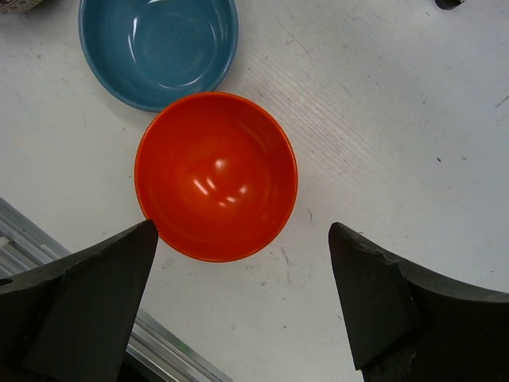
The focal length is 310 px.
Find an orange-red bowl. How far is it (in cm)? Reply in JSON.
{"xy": [216, 181], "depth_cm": 25.1}
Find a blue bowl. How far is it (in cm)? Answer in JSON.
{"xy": [156, 52], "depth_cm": 26.0}
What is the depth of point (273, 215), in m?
0.225
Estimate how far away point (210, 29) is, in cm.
25.2
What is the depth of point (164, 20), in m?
0.254
